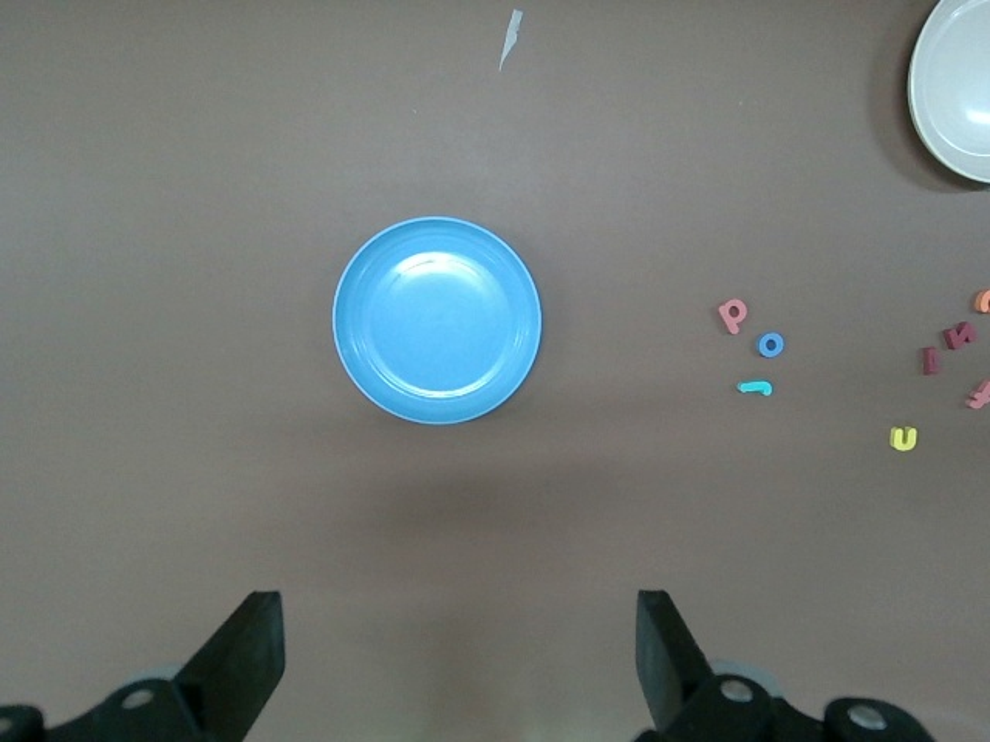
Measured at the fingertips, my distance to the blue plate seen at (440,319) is 44.3 cm.
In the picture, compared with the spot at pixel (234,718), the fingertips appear higher.
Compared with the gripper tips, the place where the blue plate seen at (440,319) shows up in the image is higher.
